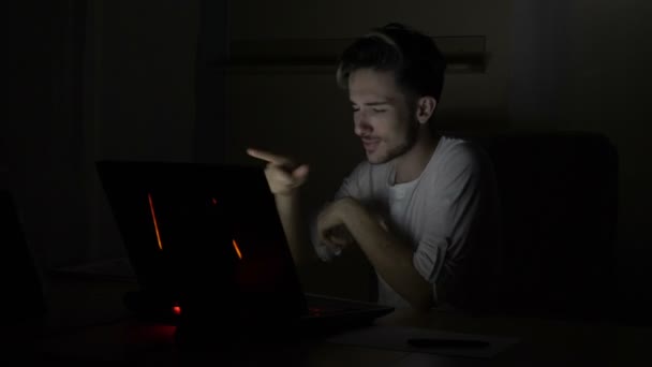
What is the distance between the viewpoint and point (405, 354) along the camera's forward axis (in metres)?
1.24

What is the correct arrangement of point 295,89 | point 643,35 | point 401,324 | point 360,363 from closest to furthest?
point 360,363
point 401,324
point 643,35
point 295,89

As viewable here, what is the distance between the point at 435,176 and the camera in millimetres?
2086

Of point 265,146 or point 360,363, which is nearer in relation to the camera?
point 360,363

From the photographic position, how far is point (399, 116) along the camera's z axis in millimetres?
2156

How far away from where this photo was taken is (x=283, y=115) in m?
2.60

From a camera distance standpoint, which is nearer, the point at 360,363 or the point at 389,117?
the point at 360,363

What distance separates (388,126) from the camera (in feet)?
7.14

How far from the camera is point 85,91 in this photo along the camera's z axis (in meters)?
2.65

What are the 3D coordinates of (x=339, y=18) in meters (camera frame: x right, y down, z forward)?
(0.04, -0.46, 2.48)

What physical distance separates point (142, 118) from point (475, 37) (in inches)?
45.1

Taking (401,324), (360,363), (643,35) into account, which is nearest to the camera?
(360,363)

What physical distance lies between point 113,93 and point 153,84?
0.16 metres

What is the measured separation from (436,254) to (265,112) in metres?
0.86

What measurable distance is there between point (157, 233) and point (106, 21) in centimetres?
152

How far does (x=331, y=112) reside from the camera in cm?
251

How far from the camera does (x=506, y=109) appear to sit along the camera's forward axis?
2.25 metres

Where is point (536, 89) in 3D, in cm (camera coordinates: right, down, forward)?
(52, -23, 221)

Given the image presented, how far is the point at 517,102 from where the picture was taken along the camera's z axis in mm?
2236

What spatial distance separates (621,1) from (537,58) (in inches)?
9.2

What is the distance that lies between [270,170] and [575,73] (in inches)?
31.2

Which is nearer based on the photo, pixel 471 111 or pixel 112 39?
pixel 471 111

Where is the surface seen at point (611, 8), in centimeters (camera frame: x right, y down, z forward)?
(69, -42, 214)
